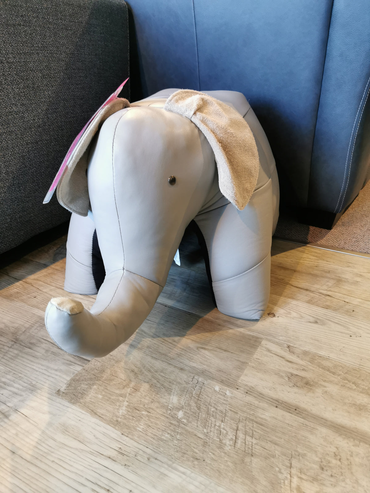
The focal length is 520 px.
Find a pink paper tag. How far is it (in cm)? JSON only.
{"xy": [76, 142], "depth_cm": 89.4}
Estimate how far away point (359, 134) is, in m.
1.13
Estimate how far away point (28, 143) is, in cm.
116.7
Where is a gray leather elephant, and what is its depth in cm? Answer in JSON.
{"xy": [159, 223], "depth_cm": 87.3}
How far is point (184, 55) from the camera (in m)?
1.24
